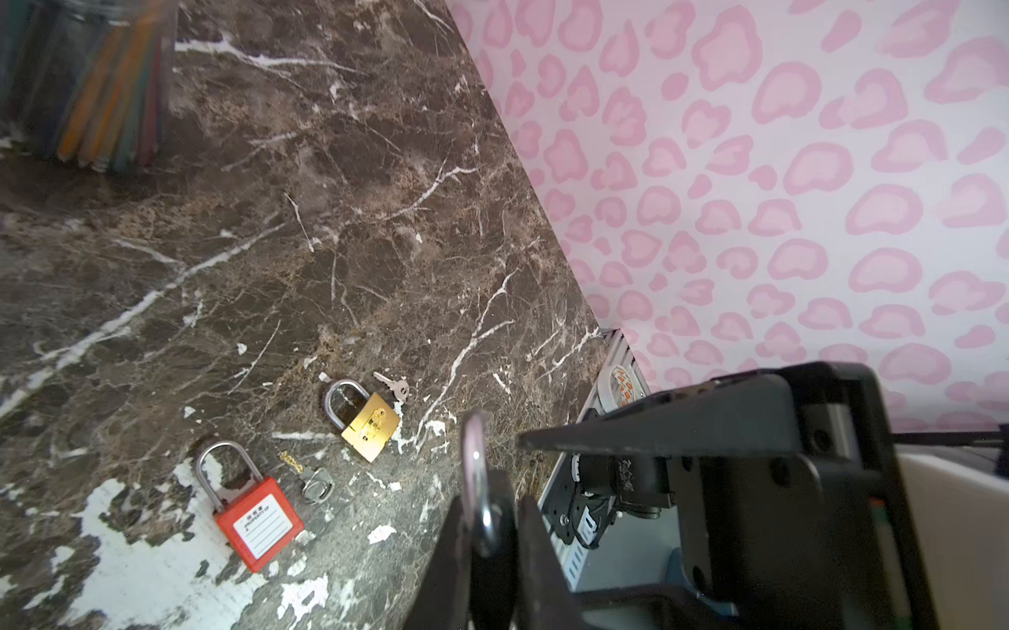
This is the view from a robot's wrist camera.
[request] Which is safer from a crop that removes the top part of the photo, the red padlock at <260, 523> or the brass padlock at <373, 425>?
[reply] The red padlock
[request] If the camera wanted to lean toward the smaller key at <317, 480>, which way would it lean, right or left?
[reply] Left
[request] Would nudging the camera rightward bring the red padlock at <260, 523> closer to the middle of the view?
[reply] No
